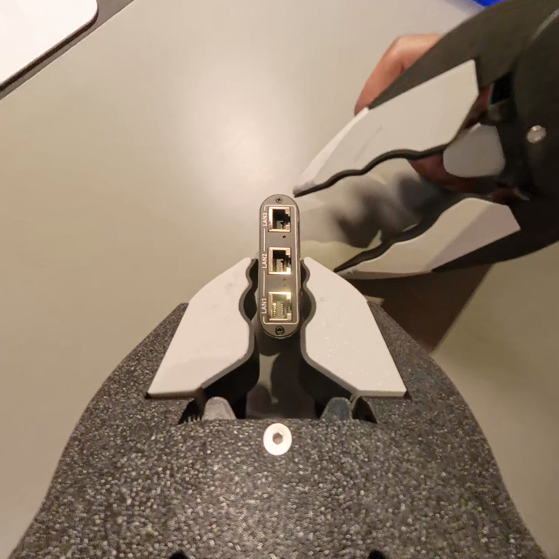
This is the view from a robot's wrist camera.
deeper object, pixel (374, 362) vs pixel (512, 284): pixel (512, 284)
pixel (303, 57) or pixel (514, 253) in front: pixel (514, 253)
measured distance pixel (374, 362) to pixel (172, 156) (m): 0.207
pixel (172, 156) observed depth (m): 0.189
pixel (274, 302) z-depth (m): 0.119
distance from camera to pixel (291, 303) (m): 0.119
est. distance pixel (291, 303) to pixel (303, 57) (m): 0.245
